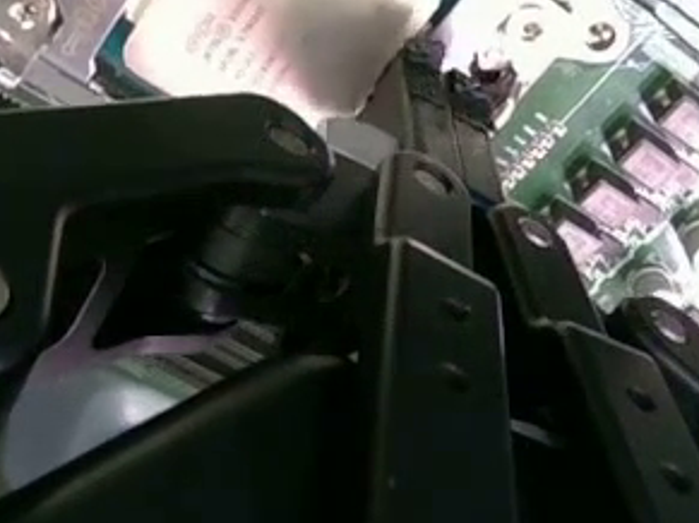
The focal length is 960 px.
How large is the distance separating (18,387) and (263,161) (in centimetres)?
4.0

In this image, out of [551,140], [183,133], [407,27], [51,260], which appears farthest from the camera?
[551,140]

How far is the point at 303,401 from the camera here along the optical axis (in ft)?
0.272

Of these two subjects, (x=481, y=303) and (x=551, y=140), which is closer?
(x=481, y=303)

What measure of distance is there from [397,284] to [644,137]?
0.298ft

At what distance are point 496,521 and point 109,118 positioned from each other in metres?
0.056

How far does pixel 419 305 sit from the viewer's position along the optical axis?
0.090 metres

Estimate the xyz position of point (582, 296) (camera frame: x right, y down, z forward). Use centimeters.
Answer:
(2.8, 0.4, 11.6)

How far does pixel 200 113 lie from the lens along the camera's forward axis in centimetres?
10.6

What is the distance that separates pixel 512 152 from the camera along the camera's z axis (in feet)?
0.572

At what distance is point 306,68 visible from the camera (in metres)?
0.157

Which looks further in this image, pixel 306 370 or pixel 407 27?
pixel 407 27

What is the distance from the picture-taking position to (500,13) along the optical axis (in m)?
0.152

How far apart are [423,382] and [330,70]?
88 mm

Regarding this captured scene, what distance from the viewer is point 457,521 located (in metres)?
0.069

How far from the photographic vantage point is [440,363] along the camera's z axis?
0.084m

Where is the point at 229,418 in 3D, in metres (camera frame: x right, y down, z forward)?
(-0.010, 0.012, 0.078)

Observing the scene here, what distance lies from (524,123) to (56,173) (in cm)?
10.4

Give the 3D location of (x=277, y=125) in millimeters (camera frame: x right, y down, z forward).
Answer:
(-9, -16, 113)

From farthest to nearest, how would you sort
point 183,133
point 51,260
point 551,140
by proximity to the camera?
point 551,140, point 183,133, point 51,260

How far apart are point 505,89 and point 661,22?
2.8cm

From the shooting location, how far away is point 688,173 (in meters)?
0.175

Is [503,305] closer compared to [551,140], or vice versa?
[503,305]
